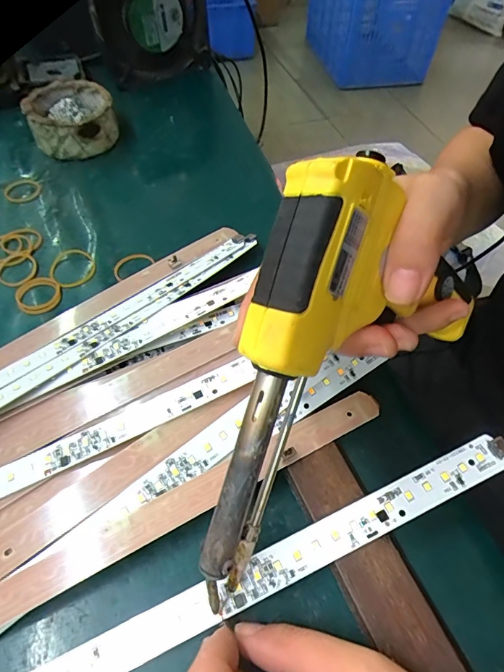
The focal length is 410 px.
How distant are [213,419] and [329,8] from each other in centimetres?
273.2

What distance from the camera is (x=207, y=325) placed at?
0.863 ft

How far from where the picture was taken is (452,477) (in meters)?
0.199

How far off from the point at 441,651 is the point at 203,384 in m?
0.157

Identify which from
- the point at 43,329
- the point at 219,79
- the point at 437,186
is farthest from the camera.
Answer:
the point at 219,79

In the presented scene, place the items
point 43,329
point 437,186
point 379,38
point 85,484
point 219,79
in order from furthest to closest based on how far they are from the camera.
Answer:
point 379,38
point 219,79
point 43,329
point 85,484
point 437,186

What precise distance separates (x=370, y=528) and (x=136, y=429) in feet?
0.413

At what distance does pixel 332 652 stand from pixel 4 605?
0.141m

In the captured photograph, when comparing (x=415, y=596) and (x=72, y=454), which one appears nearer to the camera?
(x=415, y=596)

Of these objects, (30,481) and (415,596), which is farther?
(30,481)

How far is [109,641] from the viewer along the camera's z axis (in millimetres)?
181

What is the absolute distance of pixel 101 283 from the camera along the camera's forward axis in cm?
31.4

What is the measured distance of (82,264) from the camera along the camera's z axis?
1.085 ft

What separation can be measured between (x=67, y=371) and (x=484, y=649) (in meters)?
0.251

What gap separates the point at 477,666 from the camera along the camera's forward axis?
18.0 cm

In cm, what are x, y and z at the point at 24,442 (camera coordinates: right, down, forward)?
(-12.4, 5.8, 22.5)

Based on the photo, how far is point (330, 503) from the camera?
0.203 m

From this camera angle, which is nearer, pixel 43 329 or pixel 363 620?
pixel 363 620

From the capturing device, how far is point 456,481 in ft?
0.648

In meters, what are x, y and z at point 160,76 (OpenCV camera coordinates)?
(-0.113, -0.321, 0.512)

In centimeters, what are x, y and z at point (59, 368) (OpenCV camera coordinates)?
(-11.6, 1.9, 24.9)

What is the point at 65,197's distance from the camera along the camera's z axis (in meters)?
0.383

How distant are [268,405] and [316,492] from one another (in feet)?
0.246
